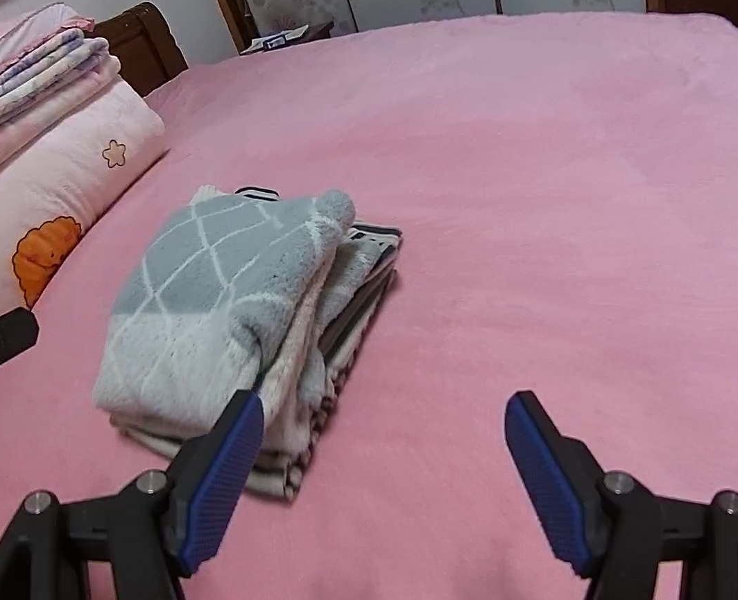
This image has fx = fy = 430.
From where the picture was taken, pixel (98, 392) is about thirty-two centimetres away.
Measured from the camera, pixel (564, 38) is seventy-seven centimetres away.
From the lens, pixel (190, 331) is about thirty centimetres away.
From the lens, pixel (159, 535) is about seven centimetres away.
The direct distance between pixel (98, 392) and pixel (564, 38) works out to one hundred nine centimetres.
